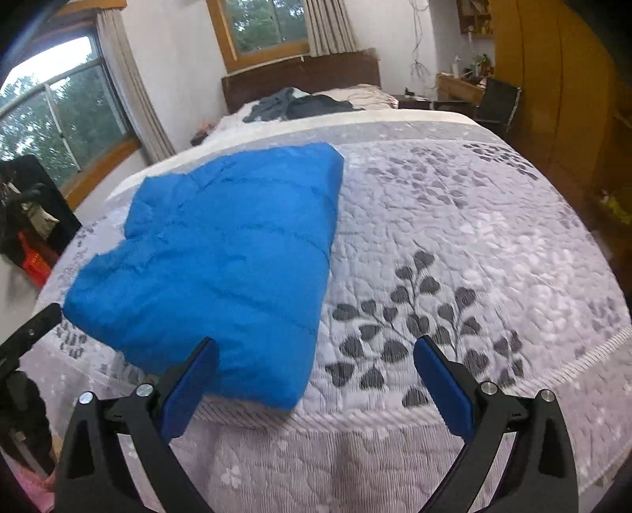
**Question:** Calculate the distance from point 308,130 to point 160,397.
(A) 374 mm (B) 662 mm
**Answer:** (B) 662 mm

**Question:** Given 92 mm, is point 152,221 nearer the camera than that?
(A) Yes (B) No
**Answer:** (B) No

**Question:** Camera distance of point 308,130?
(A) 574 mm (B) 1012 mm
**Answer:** (A) 574 mm

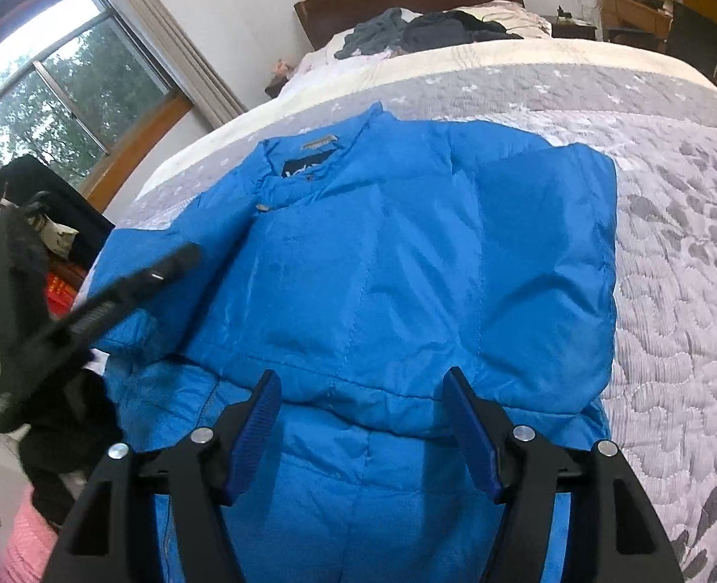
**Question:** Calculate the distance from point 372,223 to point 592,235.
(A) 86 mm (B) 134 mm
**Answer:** (B) 134 mm

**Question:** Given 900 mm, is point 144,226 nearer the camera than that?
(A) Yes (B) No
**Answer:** (A) Yes

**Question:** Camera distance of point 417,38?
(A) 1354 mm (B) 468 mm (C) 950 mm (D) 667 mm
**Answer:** (B) 468 mm

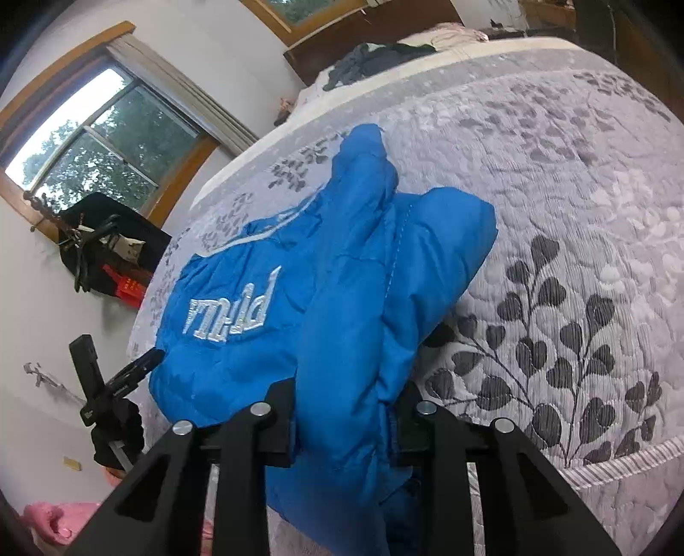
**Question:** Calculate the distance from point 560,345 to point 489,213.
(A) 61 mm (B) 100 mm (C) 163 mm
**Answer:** (B) 100 mm

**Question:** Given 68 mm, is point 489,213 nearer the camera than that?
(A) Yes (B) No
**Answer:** (B) No

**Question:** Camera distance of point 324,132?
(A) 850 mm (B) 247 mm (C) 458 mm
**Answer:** (C) 458 mm

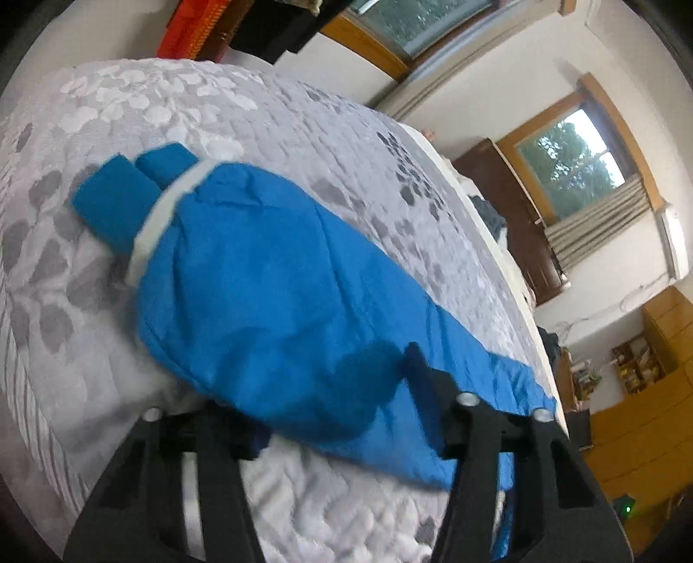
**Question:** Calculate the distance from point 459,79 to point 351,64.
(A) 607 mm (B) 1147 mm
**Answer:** (B) 1147 mm

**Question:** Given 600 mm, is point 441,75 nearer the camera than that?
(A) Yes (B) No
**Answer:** (B) No

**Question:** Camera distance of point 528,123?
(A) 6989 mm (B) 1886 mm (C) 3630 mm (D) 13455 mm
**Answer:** (B) 1886 mm

